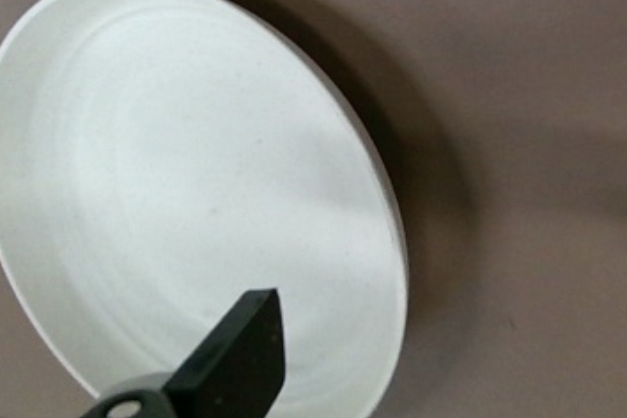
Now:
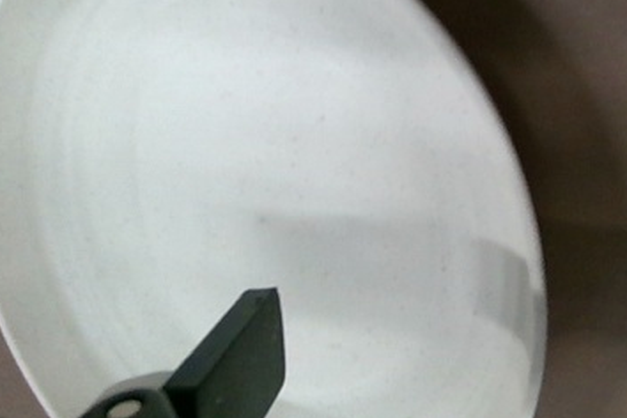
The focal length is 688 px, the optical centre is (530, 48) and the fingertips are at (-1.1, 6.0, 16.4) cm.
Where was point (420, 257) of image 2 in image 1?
[330, 244]
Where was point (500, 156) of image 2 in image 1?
[384, 178]
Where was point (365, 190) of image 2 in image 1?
[291, 194]
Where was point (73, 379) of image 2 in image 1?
[68, 322]
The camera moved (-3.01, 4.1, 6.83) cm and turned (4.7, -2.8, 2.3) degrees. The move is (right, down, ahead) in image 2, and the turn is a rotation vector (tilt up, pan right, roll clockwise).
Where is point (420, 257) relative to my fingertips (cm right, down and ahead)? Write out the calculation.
In image 1: (330, 244)
Lens distortion: small
Without the rotation = (330, 244) rotated by (-4.7, 2.8, -2.3) degrees = (370, 311)
Shift in y = 311 - 257 = 54 px
Pixels from centre = 311 - 48 = 263 px
Depth = (focal length × move down - pixels from centre × move ahead) / shift = (688 × 4.1 - 263 × 6.83) / 54 = (2820.8 - 1796.29) / 54 = 1024.51 / 54 = 19.0 cm
Right of the camera = (x - centre x) × depth / focal length = (420 - 530) × 19.0 / 688 = -3.0 cm
Down from the camera = (y - centre y) × depth / focal length = (257 - 48) × 19.0 / 688 = 5.8 cm
Offset = (right, down, depth) - fingertips = (-3.0, 5.8, 19.0) - (-1.1, 6.0, 16.4) = (-1.9, -0.2, 2.6) cm
Between the fingers? no
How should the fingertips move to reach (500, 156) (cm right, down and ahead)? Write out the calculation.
In image 1: (384, 178)
Lens distortion: small
Without the rotation = (384, 178) rotated by (-4.7, 2.8, -2.3) degrees = (423, 241)
Shift in y = 241 - 156 = 85 px
Pixels from centre = 241 - 48 = 193 px
Depth = (focal length × move down - pixels from centre × move ahead) / shift = (688 × 4.1 - 193 × 6.83) / 85 = (2820.8 - 1318.19) / 85 = 1502.61 / 85 = 17.7 cm
Right of the camera = (x - centre x) × depth / focal length = (500 - 530) × 17.7 / 688 = -0.8 cm
Down from the camera = (y - centre y) × depth / focal length = (156 - 48) × 17.7 / 688 = 2.8 cm
Offset = (right, down, depth) - fingertips = (-0.8, 2.8, 17.7) - (-1.1, 6.0, 16.4) = (0.3, -3.2, 1.3) cm
Between the fingers? no
